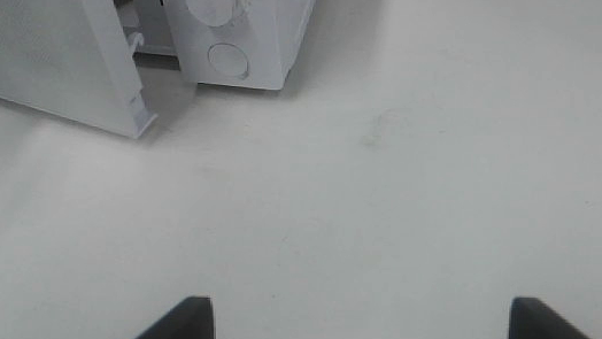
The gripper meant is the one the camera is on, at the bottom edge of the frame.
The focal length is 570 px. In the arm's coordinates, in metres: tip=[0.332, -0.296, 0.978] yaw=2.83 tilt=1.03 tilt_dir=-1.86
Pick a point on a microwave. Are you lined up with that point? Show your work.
Microwave: at (242, 2)
Where the gripper would land if lowered straight down: below the image
Offset right in the image: about -0.096 m
Offset up in the image: about 0.349 m
Image right, in the arm's axes = (cos(yaw), sin(yaw)) = (cos(2.83), sin(2.83)) = (-0.952, 0.307)
Image up, in the arm's axes = (-sin(yaw), cos(yaw)) = (-0.307, -0.952)
Move = offset right * image right + offset up * image up = -0.096 * (-0.952, 0.307) + 0.349 * (-0.307, -0.952) = (-0.016, -0.362) m
New position = tip + move = (0.332, -0.296) + (-0.016, -0.362) = (0.316, -0.658) m
Length of the move = sqrt((-0.016)^2 + (-0.362)^2) = 0.362 m
Lined up (within 0.02 m)? 0.362 >= 0.02, so no
